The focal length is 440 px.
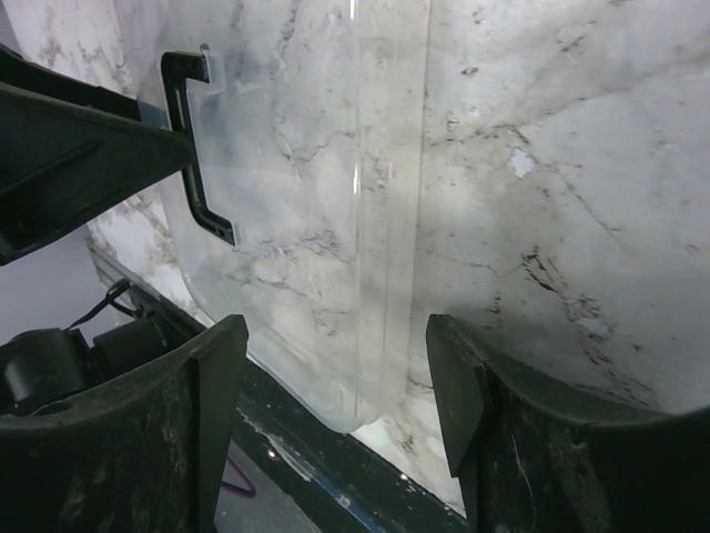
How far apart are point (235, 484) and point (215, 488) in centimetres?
37.3

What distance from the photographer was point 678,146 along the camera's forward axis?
0.277ft

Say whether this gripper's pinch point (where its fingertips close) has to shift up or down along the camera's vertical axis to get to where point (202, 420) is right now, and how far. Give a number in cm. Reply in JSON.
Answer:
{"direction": "down", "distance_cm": 1.8}

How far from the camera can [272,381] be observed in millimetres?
291

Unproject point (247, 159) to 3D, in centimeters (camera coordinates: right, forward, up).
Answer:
(-5.2, 20.8, 5.2)

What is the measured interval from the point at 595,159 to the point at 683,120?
1.7 centimetres

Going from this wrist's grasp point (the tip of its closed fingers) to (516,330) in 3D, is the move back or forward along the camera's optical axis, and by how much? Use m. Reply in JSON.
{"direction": "back", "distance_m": 0.020}

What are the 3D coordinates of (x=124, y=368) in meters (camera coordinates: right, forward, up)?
(-0.213, 0.398, -0.091)

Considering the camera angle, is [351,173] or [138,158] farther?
[138,158]

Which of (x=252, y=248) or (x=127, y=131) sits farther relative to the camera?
(x=252, y=248)

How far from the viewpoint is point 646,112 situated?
0.087 metres

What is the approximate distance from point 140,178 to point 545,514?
0.616 ft

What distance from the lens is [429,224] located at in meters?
0.139

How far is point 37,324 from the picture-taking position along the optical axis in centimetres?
61.7

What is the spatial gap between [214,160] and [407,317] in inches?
5.51

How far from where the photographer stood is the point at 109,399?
0.078m

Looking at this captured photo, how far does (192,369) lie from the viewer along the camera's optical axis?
9.8 cm

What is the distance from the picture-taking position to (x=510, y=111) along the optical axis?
4.20 inches

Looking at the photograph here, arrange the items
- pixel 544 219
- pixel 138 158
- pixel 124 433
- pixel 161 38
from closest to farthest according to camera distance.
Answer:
pixel 124 433 < pixel 544 219 < pixel 138 158 < pixel 161 38

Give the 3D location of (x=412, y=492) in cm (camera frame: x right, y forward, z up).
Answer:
(2.7, 21.0, -10.8)

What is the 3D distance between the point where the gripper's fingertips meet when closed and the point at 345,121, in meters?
0.069

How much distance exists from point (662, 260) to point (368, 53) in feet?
0.319

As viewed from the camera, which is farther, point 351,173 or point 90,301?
point 90,301

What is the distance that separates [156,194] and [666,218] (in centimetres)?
32.3

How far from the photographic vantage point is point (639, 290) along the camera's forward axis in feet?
0.327

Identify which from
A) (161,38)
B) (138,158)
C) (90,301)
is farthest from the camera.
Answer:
(90,301)

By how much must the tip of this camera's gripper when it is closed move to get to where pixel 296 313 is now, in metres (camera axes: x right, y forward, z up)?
(-0.025, 0.079, -0.005)
